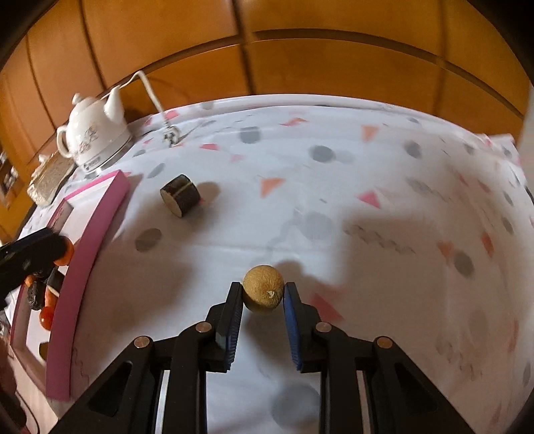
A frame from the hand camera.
<question>How far should the jaws open to grab the small round yellow-brown fruit? (Unit: centimetres) Roughly is fine.</question>
<answer>2</answer>
<question>From the camera's point of view, which is nearer: the small round yellow-brown fruit or the pink-rimmed white tray?</question>
<answer>small round yellow-brown fruit</answer>
